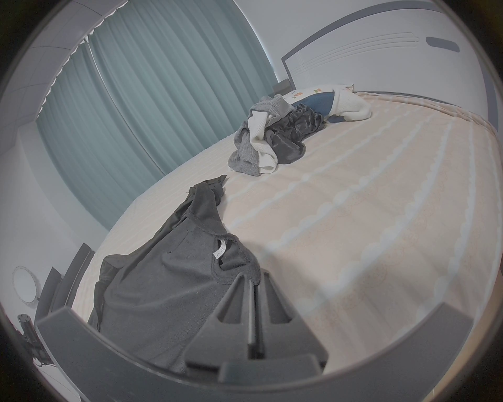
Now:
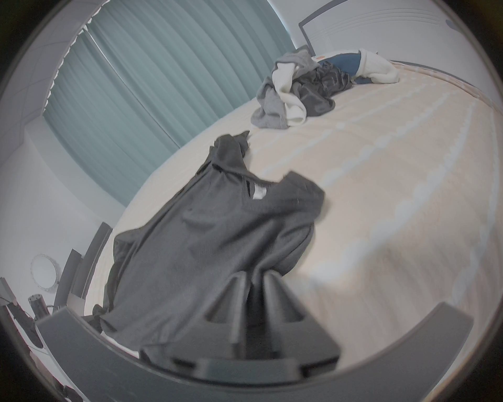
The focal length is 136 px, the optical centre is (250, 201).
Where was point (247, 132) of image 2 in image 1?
[224, 176]
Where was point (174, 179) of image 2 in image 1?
[156, 214]
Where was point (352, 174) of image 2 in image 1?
[307, 235]
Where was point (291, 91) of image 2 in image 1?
[264, 139]
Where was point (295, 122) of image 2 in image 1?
[266, 170]
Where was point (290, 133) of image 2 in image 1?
[261, 182]
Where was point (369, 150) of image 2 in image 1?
[327, 208]
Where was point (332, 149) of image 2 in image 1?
[294, 205]
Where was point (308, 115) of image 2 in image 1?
[279, 163]
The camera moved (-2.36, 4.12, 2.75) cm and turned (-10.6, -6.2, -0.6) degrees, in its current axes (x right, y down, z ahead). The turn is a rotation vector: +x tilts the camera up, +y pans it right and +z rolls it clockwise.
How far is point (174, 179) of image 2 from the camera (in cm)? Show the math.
Match in image 1: (156, 214)
Lens distortion: too large to triangulate
Estimated depth ≈ 46.7 cm
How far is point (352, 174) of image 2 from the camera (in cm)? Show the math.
Match in image 1: (307, 235)
Lens distortion: too large to triangulate
Estimated depth ≈ 12.0 cm
